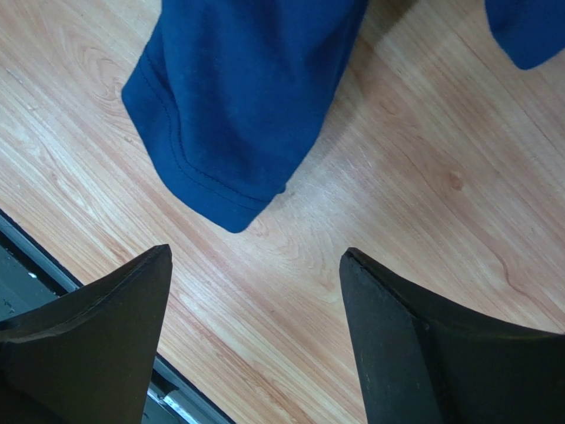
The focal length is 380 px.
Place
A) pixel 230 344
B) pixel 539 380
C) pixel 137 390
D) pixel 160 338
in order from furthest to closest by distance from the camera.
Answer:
pixel 160 338, pixel 230 344, pixel 137 390, pixel 539 380

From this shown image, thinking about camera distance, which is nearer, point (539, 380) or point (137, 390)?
point (539, 380)

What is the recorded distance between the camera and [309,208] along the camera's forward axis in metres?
0.204

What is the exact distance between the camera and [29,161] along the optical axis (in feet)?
0.824

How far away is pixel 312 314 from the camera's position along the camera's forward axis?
9.39 inches

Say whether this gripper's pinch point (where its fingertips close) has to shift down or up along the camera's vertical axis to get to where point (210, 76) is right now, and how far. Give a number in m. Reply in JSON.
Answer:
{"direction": "up", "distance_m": 0.073}

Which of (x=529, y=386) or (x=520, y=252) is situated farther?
(x=520, y=252)

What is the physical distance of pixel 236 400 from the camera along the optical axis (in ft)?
1.008

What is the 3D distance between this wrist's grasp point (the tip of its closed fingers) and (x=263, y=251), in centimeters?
7.8

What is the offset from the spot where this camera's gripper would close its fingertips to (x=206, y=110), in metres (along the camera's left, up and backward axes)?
(0.021, 0.060, -0.012)

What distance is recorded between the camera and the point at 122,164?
0.228 meters

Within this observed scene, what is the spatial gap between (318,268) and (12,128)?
22.2 centimetres

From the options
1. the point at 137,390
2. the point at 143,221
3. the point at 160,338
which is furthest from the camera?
the point at 160,338

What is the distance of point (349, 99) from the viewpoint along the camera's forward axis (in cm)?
17.2

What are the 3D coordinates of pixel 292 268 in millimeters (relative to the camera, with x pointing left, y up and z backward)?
(-6, -34, -226)

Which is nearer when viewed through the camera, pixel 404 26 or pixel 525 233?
pixel 404 26

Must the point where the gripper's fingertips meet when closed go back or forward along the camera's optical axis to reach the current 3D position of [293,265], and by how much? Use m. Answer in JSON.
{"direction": "forward", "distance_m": 0.076}

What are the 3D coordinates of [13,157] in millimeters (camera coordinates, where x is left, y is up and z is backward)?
(191, 39, -254)

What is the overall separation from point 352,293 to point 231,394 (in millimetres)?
226

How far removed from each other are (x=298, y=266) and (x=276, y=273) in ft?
0.053

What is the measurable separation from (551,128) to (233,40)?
129 mm

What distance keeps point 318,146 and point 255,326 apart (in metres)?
0.137

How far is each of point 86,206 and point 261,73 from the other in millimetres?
175

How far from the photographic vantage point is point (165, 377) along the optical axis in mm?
338

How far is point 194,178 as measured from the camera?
0.178 metres

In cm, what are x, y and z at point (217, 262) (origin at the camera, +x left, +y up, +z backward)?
(4.2, -3.3, -24.2)

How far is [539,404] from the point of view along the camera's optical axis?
5.0 cm
